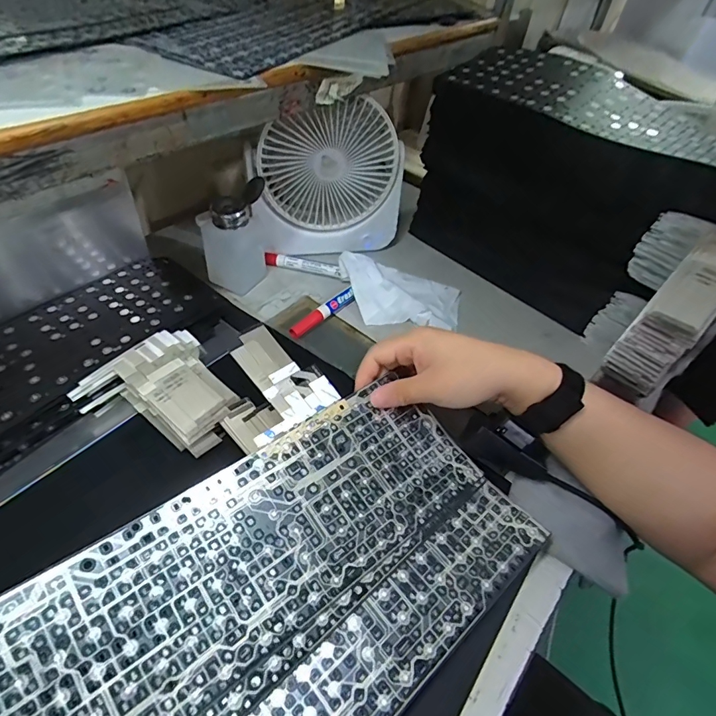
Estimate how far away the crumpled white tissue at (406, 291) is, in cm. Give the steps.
Edges: (338, 264), (458, 308)
True size ≈ 15.6 cm
Size in the image = √((458 − 338)² + (308 − 264)²) = 128 px
Focal length ≈ 440 px
Distance = focal length × true size / size in the image = 440 × 15.6 / 128 = 53.6 cm
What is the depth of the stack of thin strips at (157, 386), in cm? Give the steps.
Edges: (84, 414), (186, 330)
True size ≈ 11.9 cm
Size in the image = √((186 − 84)² + (414 − 330)²) = 132 px
Distance = focal length × true size / size in the image = 440 × 11.9 / 132 = 39.7 cm
